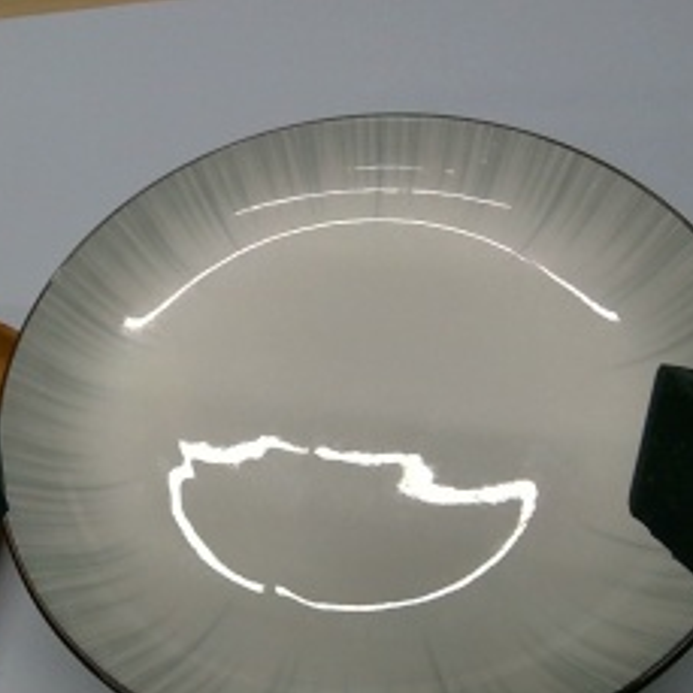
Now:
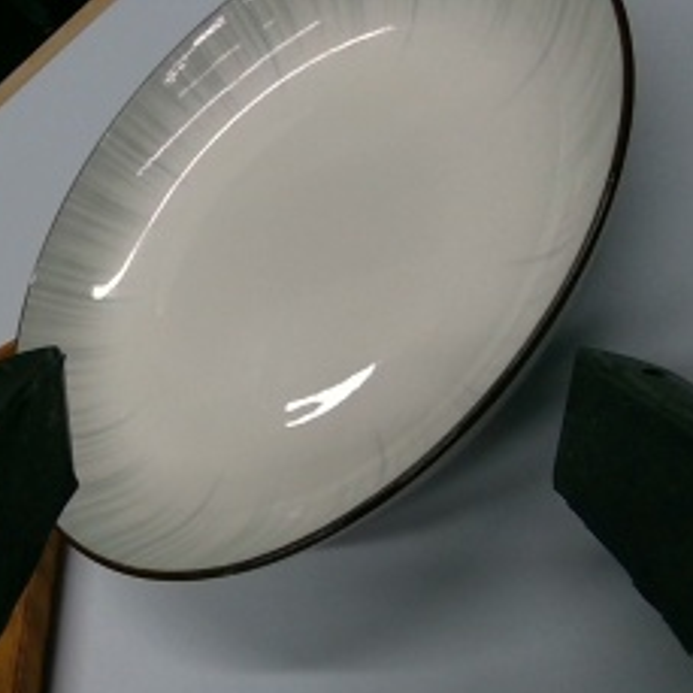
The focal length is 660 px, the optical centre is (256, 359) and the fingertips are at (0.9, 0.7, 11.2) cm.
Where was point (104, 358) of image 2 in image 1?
[99, 400]
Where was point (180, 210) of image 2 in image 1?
[229, 279]
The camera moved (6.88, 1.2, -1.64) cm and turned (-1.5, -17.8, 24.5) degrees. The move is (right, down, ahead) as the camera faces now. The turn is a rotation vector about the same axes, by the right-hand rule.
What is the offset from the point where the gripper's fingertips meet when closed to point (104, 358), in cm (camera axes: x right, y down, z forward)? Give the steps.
In image 1: (99, 400)
Lens distortion: small
Corrected for the turn = (99, 400) rotated by (1.5, 17.8, -24.5) degrees = (328, 400)
Parallax in x = 328 - 104 = 224 px
Pixels from centre = 328 - 256 = 72 px
Depth = (focal length · move right - pixels from centre · move ahead) / parallax = (660 · 6.88 - 72 · (-1.64)) / 224 = (4540.8 - (-118.08)) / 224 = 4658.88 / 224 = 20.8 cm
Right of the camera = (x - centre x) · depth / focal length = (104 - 256) · 20.8 / 660 = -4.8 cm
Down from the camera = (y - centre y) · depth / focal length = (358 - 359) · 20.8 / 660 = 0.0 cm
Offset = (right, down, depth) - fingertips = (-4.8, 0.0, 20.8) - (0.9, 0.7, 11.2) = (-5.7, -0.7, 9.6) cm
If I closed now, would that point be between the fingertips? no
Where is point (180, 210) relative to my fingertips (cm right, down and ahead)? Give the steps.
In image 1: (229, 279)
Lens distortion: small
Corrected for the turn = (229, 279) rotated by (1.5, 17.8, -24.5) degrees = (396, 234)
Parallax in x = 396 - 180 = 216 px
Pixels from centre = 396 - 256 = 140 px
Depth = (focal length · move right - pixels from centre · move ahead) / parallax = (660 · 6.88 - 140 · (-1.64)) / 216 = (4540.8 - (-229.6)) / 216 = 4770.4 / 216 = 22.1 cm
Right of the camera = (x - centre x) · depth / focal length = (180 - 256) · 22.1 / 660 = -2.5 cm
Down from the camera = (y - centre y) · depth / focal length = (210 - 359) · 22.1 / 660 = -5.0 cm
Offset = (right, down, depth) - fingertips = (-2.5, -5.0, 22.1) - (0.9, 0.7, 11.2) = (-3.4, -5.7, 10.9) cm
If I closed now, would that point be between the fingertips? no
